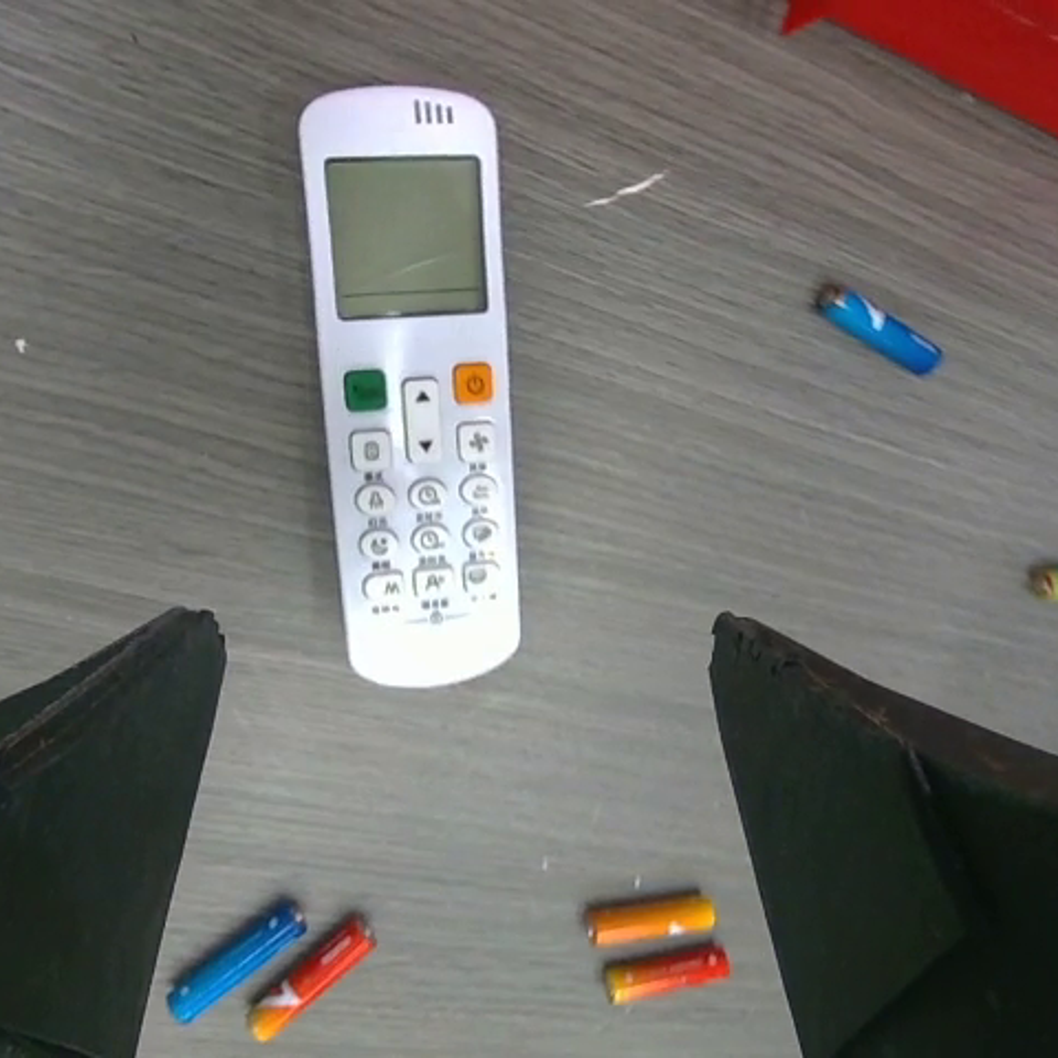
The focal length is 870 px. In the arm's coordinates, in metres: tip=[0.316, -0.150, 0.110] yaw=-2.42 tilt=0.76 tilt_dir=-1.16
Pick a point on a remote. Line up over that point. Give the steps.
Remote: at (397, 159)
Spot straight below the gripper: (390, 564)
Offset right in the picture ≈ 0.002 m
Offset up in the picture ≈ 0.094 m
Picture right, in the arm's axes = (cos(yaw), sin(yaw)) = (cos(-2.42), sin(-2.42)) = (-0.751, -0.661)
Picture up, in the arm's axes = (-sin(yaw), cos(yaw)) = (0.661, -0.751)
Move = offset right * picture right + offset up * picture up = 0.002 * (-0.751, -0.661) + 0.094 * (0.661, -0.751) = (0.061, -0.072) m
Target = tip + move = (0.316, -0.150) + (0.061, -0.072) = (0.377, -0.222) m
Distance to move = sqrt(0.061^2 + (-0.072)^2) = 0.094 m
Lined up before the move (within 0.02 m)? 0.094 >= 0.02, so no
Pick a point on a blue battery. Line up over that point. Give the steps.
Blue battery: at (278, 926)
Spot straight below the gripper: (390, 564)
Offset right in the picture ≈ -0.031 m
Offset up in the picture ≈ -0.108 m
Picture right, in the arm's axes = (cos(yaw), sin(yaw)) = (cos(-2.42), sin(-2.42)) = (-0.751, -0.661)
Picture up, in the arm's axes = (-sin(yaw), cos(yaw)) = (0.661, -0.751)
Move = offset right * picture right + offset up * picture up = -0.031 * (-0.751, -0.661) + (-0.108) * (0.661, -0.751) = (-0.048, 0.102) m
Target = tip + move = (0.316, -0.150) + (-0.048, 0.102) = (0.268, -0.048) m
Distance to move = sqrt((-0.048)^2 + 0.102^2) = 0.113 m
Lined up before the move (within 0.02 m)? 0.113 >= 0.02, so no
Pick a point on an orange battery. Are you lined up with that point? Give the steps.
Orange battery: at (691, 968)
Spot straight below the gripper: (390, 564)
Offset right in the picture ≈ 0.102 m
Offset up in the picture ≈ -0.148 m
Picture right, in the arm's axes = (cos(yaw), sin(yaw)) = (cos(-2.42), sin(-2.42)) = (-0.751, -0.661)
Picture up, in the arm's axes = (-sin(yaw), cos(yaw)) = (0.661, -0.751)
Move = offset right * picture right + offset up * picture up = 0.102 * (-0.751, -0.661) + (-0.148) * (0.661, -0.751) = (-0.174, 0.044) m
Target = tip + move = (0.316, -0.150) + (-0.174, 0.044) = (0.142, -0.106) m
Distance to move = sqrt((-0.174)^2 + 0.044^2) = 0.179 m
Lined up (within 0.02 m)? 0.179 >= 0.02, so no
